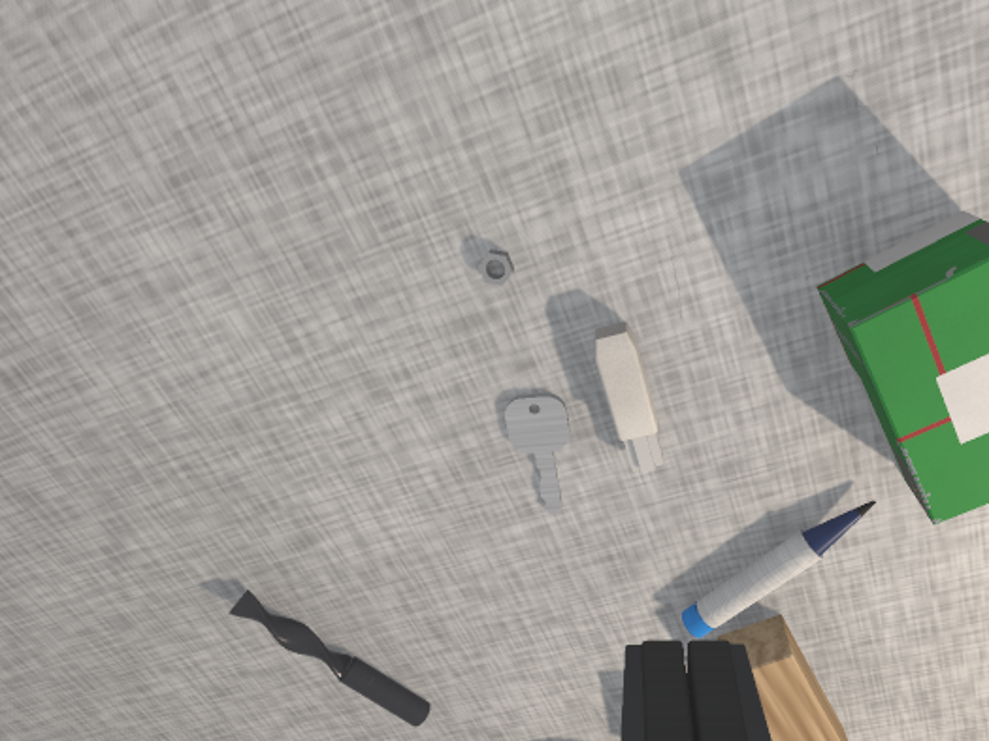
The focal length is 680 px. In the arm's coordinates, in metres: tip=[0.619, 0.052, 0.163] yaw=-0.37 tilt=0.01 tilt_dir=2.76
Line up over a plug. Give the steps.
Plug: pixel (628, 395)
Going straight down, the gripper lands at: (658, 383)
Gap right in the image ≈ -0.010 m
Gap up in the image ≈ 0.004 m
Image right, in the arm's axes = (cos(yaw), sin(yaw)) = (cos(-0.37), sin(-0.37)) = (0.932, -0.362)
Image up, in the arm's axes = (-sin(yaw), cos(yaw)) = (0.362, 0.932)
Move = gap right × image right + gap up × image up = -0.010 × (0.932, -0.362) + 0.004 × (0.362, 0.932) = (-0.008, 0.007) m
New position = tip + move = (0.619, 0.052) + (-0.008, 0.007) = (0.611, 0.059) m
Length of the move = √((-0.008)² + 0.007²) = 0.011 m
Lined up to begin with (within 0.02 m)? 0.011 < 0.02, so yes
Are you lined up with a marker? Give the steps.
Marker: pixel (767, 574)
Going straight down, the gripper lands at: (658, 383)
Gap right in the image ≈ 0.043 m
Gap up in the image ≈ -0.077 m
Image right, in the arm's axes = (cos(yaw), sin(yaw)) = (cos(-0.37), sin(-0.37)) = (0.932, -0.362)
Image up, in the arm's axes = (-sin(yaw), cos(yaw)) = (0.362, 0.932)
Move = gap right × image right + gap up × image up = 0.043 × (0.932, -0.362) + (-0.077) × (0.362, 0.932) = (0.012, -0.087) m
New position = tip + move = (0.619, 0.052) + (0.012, -0.087) = (0.631, -0.035) m
Length of the move = √(0.012² + (-0.087)²) = 0.088 m
Lined up (within 0.02 m)? 0.088 ≥ 0.02, so no
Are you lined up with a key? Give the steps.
Key: pixel (541, 438)
Going straight down, the gripper lands at: (658, 383)
Gap right in the image ≈ -0.042 m
Gap up in the image ≈ -0.018 m
Image right, in the arm's axes = (cos(yaw), sin(yaw)) = (cos(-0.37), sin(-0.37)) = (0.932, -0.362)
Image up, in the arm's axes = (-sin(yaw), cos(yaw)) = (0.362, 0.932)
Move = gap right × image right + gap up × image up = -0.042 × (0.932, -0.362) + (-0.018) × (0.362, 0.932) = (-0.046, -0.002) m
New position = tip + move = (0.619, 0.052) + (-0.046, -0.002) = (0.573, 0.050) m
Length of the move = √((-0.046)² + (-0.002)²) = 0.046 m
Lined up (within 0.02 m)? 0.046 ≥ 0.02, so no
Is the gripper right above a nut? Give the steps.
Nut: pixel (488, 274)
Going straight down, the gripper lands at: (658, 383)
Gap right in the image ≈ -0.054 m
Gap up in the image ≈ 0.042 m
Image right, in the arm's axes = (cos(yaw), sin(yaw)) = (cos(-0.37), sin(-0.37)) = (0.932, -0.362)
Image up, in the arm's axes = (-sin(yaw), cos(yaw)) = (0.362, 0.932)
Move = gap right × image right + gap up × image up = -0.054 × (0.932, -0.362) + 0.042 × (0.362, 0.932) = (-0.035, 0.059) m
New position = tip + move = (0.619, 0.052) + (-0.035, 0.059) = (0.584, 0.111) m
Length of the move = √((-0.035)² + 0.059²) = 0.069 m
Lined up (within 0.02 m)? 0.069 ≥ 0.02, so no
